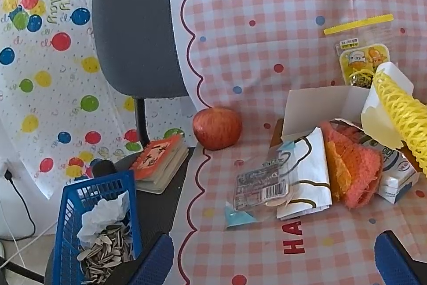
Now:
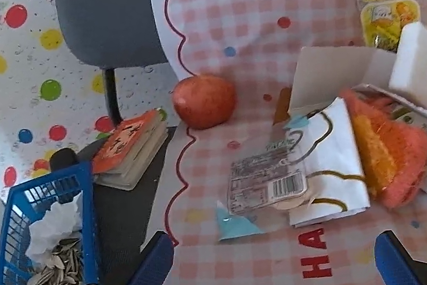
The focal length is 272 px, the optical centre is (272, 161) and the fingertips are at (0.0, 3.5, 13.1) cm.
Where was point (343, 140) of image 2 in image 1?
[317, 158]
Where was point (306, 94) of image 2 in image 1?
[294, 124]
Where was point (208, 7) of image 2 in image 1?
[220, 55]
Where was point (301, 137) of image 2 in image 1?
[289, 157]
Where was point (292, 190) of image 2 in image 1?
[278, 193]
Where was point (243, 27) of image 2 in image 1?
[247, 71]
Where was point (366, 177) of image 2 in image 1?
[331, 185]
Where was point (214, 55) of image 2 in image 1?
[225, 92]
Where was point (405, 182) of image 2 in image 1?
[358, 188]
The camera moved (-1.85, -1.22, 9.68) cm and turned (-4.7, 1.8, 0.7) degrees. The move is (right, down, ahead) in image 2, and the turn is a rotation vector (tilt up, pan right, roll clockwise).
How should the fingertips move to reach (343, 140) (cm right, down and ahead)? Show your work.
In image 1: (317, 158)
Lens distortion: small
Without the rotation = (317, 158) rotated by (4.7, -1.8, -0.7) degrees = (308, 135)
Disparity in x = 308 - 343 = -35 px
Pixels from centre = 308 - 272 = 36 px
Depth = (focal length × move right - pixels from centre × move ahead) / disparity = (272 × (-1.85) - 36 × 9.68) / (-35) = (-503.2 - 348.48) / (-35) = -851.68 / (-35) = 24.3 cm
Right of the camera ≈ 6.6 cm
Down from the camera ≈ -1.9 cm
From the fingertips = (right, down, depth) - fingertips = (6.6, -1.9, 24.3) - (0.0, 3.5, 13.1) = (6.6, -5.4, 11.2) cm
If I closed now, would that point be between the fingertips? no
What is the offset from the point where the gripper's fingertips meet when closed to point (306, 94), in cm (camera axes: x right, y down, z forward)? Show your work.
In image 1: (294, 124)
Lens distortion: small
Without the rotation = (294, 124) rotated by (4.7, -1.8, -0.7) degrees = (285, 101)
Disparity in x = 285 - 306 = -21 px
Pixels from centre = 285 - 272 = 13 px
Depth = (focal length × move right - pixels from centre × move ahead) / disparity = (272 × (-1.85) - 13 × 9.68) / (-21) = (-503.2 - 125.84) / (-21) = -629.04 / (-21) = 30.0 cm
Right of the camera ≈ 3.9 cm
Down from the camera ≈ -7.6 cm
From the fingertips = (right, down, depth) - fingertips = (3.9, -7.6, 30.0) - (0.0, 3.5, 13.1) = (3.9, -11.1, 16.9) cm
If I closed now, would that point be between the fingertips? no
